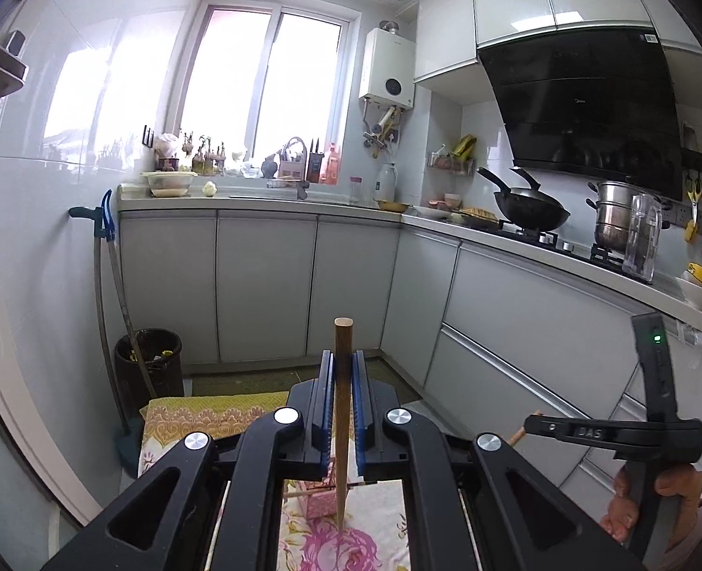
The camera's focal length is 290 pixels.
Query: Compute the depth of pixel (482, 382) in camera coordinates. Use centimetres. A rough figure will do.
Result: 89
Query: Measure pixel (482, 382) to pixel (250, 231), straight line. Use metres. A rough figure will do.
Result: 1.01
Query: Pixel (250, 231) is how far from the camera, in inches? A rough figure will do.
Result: 41
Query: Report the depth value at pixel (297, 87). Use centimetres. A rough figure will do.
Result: 152
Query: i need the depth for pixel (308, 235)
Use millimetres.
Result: 1154
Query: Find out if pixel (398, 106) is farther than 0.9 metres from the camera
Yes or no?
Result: yes
